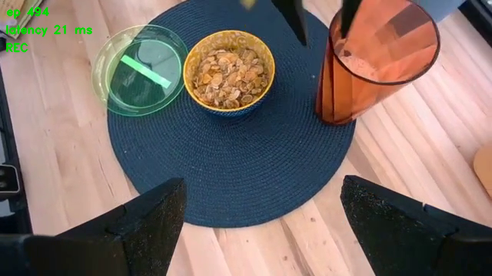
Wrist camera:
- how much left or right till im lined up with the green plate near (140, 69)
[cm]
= 17.9 left
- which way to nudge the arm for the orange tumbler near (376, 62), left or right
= right
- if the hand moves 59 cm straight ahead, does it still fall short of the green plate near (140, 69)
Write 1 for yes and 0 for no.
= 0
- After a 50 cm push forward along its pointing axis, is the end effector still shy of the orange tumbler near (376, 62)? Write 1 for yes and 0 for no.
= 0
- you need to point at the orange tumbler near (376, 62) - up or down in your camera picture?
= up
